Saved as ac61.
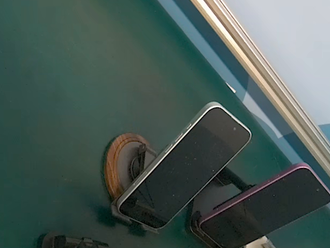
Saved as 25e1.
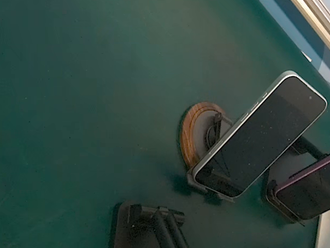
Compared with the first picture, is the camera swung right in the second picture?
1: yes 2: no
2
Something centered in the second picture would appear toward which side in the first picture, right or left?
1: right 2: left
2
